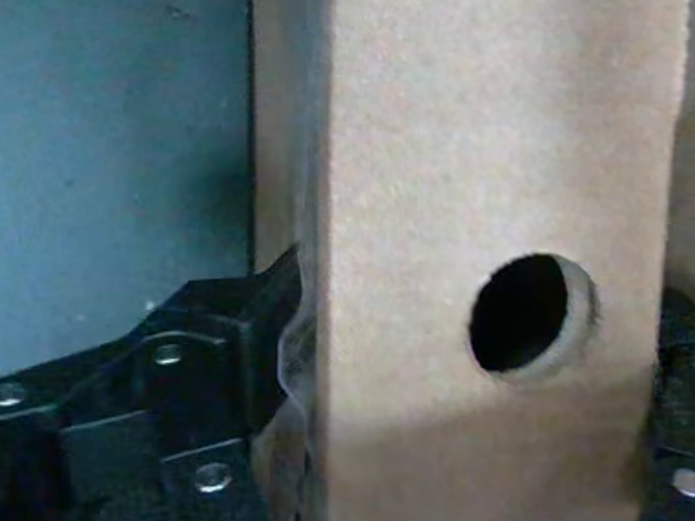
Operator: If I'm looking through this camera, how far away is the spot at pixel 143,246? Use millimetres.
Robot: about 259 millimeters
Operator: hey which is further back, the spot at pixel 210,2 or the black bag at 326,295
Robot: not in this picture
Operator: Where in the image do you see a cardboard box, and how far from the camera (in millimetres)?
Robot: 482,150, 107 millimeters
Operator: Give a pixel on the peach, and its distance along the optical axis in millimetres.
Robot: no peach in this image
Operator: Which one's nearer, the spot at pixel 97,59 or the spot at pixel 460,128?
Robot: the spot at pixel 460,128
